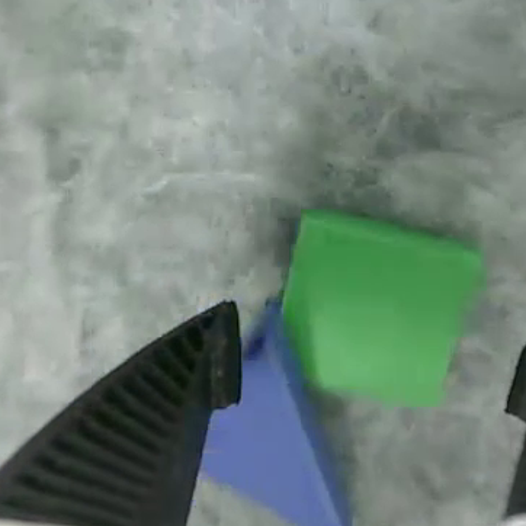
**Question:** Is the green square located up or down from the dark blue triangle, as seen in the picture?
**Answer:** up

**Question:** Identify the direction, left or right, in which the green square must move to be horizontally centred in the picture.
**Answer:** left

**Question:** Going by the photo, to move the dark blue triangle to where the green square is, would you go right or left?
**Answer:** right

